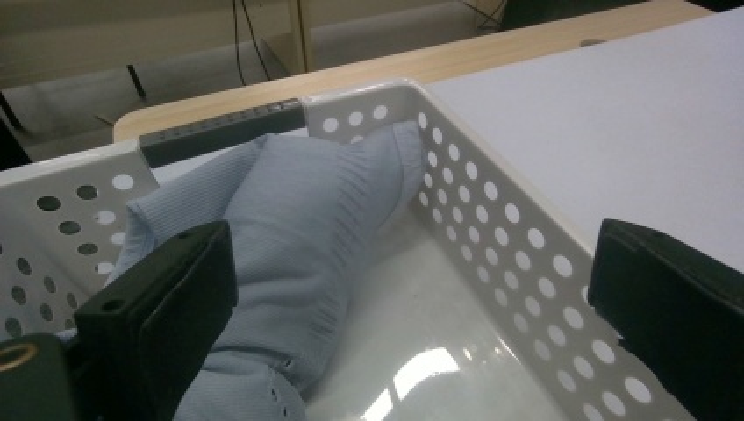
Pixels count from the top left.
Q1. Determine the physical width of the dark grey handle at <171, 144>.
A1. About 1.5 cm.

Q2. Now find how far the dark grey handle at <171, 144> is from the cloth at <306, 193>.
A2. About 7.1 cm.

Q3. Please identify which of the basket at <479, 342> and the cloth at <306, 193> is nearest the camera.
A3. The cloth.

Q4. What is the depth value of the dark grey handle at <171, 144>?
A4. About 17.6 cm.

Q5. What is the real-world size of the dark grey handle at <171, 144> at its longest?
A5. About 7.7 cm.

